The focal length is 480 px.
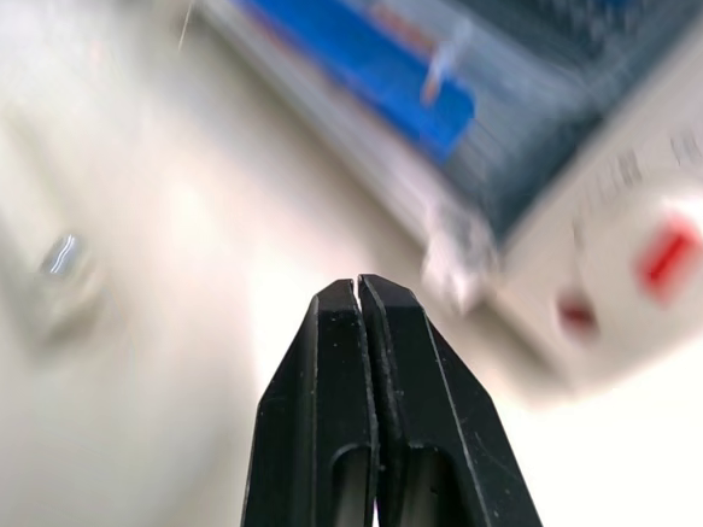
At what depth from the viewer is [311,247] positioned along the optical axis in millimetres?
206

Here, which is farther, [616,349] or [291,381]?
[616,349]

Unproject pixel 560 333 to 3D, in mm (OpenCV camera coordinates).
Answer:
(75, 25, 173)

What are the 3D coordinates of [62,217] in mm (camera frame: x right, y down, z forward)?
(-108, -17, 173)

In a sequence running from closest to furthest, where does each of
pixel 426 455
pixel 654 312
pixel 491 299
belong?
pixel 426 455 < pixel 654 312 < pixel 491 299

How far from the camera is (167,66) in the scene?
0.831 feet

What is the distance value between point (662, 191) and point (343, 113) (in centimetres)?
12.5

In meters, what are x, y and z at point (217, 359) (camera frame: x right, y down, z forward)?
(-0.046, 0.033, 0.164)

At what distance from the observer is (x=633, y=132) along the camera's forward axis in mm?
136

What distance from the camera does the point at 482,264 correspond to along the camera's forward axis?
183mm

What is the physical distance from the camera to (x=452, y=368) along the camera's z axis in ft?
0.224

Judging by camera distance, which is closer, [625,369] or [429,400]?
[429,400]

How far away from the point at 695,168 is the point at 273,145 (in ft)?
0.573

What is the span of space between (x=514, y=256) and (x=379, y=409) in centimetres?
13.0

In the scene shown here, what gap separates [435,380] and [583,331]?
118 mm

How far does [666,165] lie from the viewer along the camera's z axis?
132 mm

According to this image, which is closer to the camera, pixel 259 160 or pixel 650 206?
pixel 650 206

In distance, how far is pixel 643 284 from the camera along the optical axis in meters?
0.136

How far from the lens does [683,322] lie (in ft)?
0.432

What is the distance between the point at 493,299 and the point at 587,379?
0.142 feet

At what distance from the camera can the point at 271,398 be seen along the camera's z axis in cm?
6.4

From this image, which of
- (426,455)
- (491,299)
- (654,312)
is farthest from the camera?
(491,299)

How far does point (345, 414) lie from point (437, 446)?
12mm
